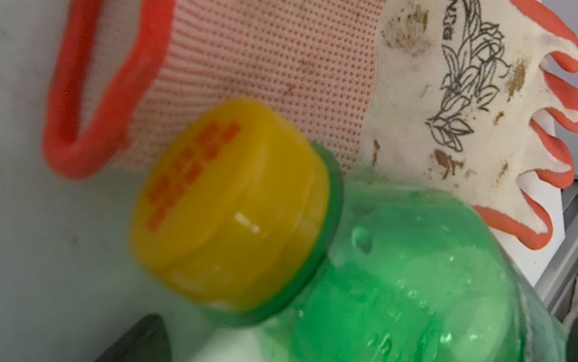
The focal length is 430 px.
The distance of the orange-and-white knitted glove located at (301, 0) from point (462, 46) is about 0.06 m.
The distance of point (568, 290) from point (49, 272) is about 0.27 m.
The distance of point (391, 43) from point (550, 92) is about 0.09 m.
The distance of point (231, 62) from point (100, 272) is about 0.05 m.
The orange-and-white knitted glove located at (301, 0) has a depth from the camera of 0.09 m.
